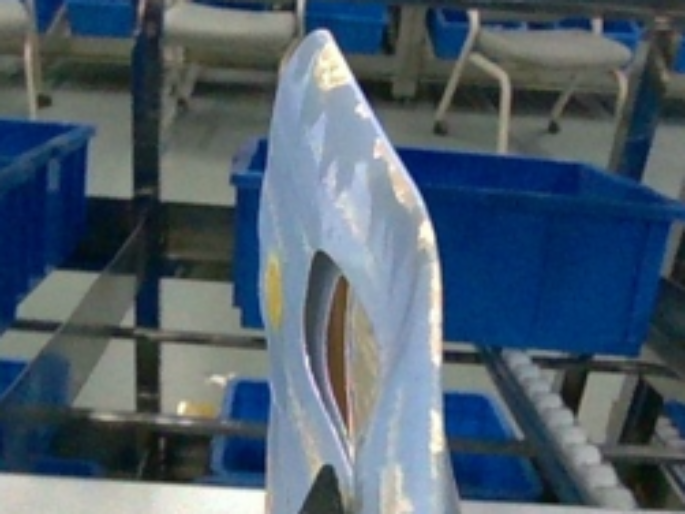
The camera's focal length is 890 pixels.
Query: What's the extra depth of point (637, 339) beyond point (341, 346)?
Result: 0.872 metres
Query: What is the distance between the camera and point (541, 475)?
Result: 0.864 metres
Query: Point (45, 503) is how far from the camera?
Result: 0.499 metres
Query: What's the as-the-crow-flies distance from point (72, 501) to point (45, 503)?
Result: 0.015 metres
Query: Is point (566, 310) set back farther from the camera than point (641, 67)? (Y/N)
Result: N
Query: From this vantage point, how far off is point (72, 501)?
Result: 0.503 metres
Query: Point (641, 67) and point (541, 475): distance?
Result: 0.574 metres
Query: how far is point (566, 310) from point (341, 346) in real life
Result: 0.898 metres
